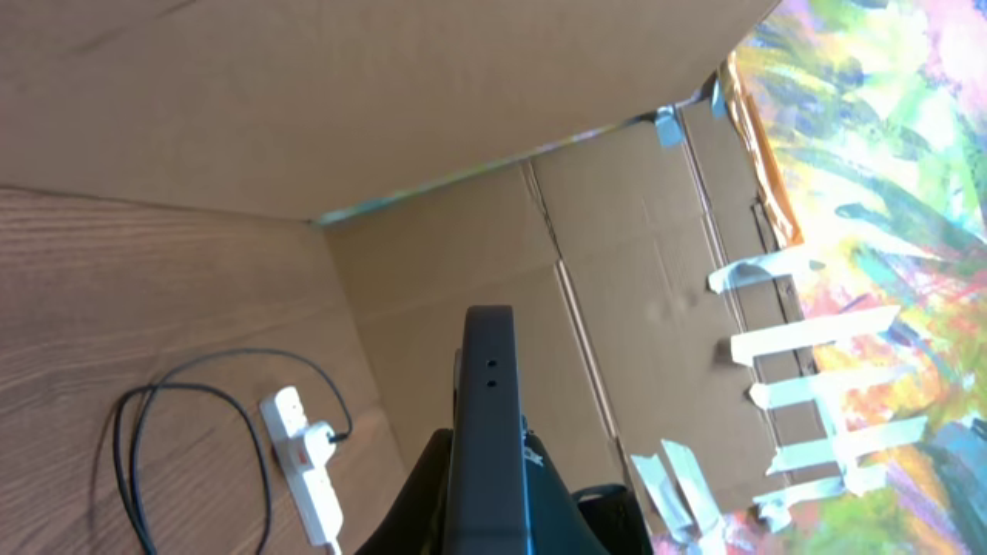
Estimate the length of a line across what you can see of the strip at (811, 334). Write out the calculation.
Physical size ≈ 32.9 cm
Edges: (731, 353), (895, 316)
Apparent size = √((895 - 731)² + (353 - 316)²) = 168 px
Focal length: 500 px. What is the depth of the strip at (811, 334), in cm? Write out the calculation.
Depth = focal length · physical size / apparent size = 500 · 32.9 / 168 = 97.9 cm
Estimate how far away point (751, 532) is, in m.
1.02
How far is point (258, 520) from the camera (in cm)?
56.4
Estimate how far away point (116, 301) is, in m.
0.47
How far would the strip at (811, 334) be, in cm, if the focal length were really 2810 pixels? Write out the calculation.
Depth = focal length · physical size / apparent size = 2810 · 32.9 / 168 = 550.3 cm
